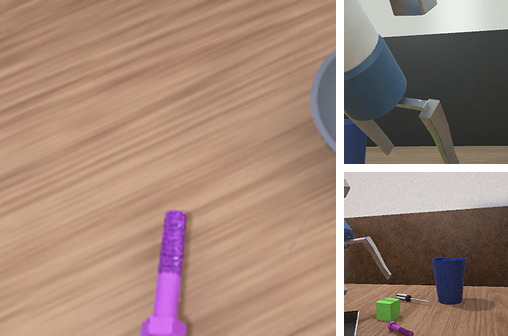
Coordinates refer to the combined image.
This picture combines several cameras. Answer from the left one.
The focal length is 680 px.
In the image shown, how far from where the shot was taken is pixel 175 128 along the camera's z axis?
33.6cm

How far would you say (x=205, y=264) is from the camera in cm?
28.9

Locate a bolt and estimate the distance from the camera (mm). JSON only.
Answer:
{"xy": [169, 286], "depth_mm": 271}

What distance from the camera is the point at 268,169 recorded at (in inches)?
12.40

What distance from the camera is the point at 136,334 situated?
0.273 meters

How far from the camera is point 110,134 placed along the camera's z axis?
338mm
